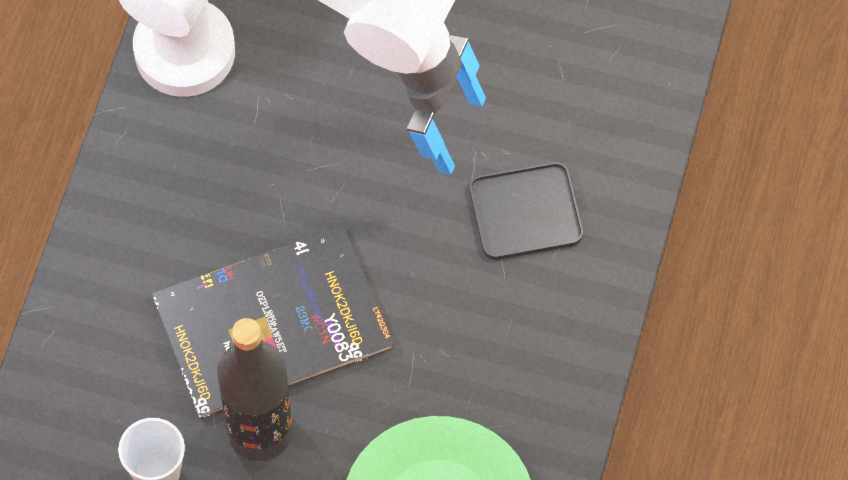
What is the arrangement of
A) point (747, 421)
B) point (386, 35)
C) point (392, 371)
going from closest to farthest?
point (386, 35)
point (392, 371)
point (747, 421)

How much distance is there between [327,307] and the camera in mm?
3387

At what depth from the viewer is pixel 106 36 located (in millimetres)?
4359

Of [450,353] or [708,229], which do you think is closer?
[450,353]

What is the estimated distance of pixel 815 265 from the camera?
13.808ft

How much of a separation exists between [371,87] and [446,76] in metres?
0.294

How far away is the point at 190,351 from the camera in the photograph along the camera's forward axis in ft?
11.035

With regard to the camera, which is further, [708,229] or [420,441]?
[708,229]

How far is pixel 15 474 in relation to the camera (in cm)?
331.5

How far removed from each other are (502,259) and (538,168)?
12.5cm

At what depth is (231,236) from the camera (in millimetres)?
3439

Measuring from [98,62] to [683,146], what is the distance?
1181 millimetres

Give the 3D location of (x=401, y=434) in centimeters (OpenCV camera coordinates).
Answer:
(-2.6, 22.4, 331.7)

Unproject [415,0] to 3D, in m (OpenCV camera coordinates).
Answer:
(-0.009, -0.260, 3.135)

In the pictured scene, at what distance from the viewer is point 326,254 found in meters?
3.415

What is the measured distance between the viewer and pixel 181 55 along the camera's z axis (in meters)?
3.469

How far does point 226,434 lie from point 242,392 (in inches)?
8.04
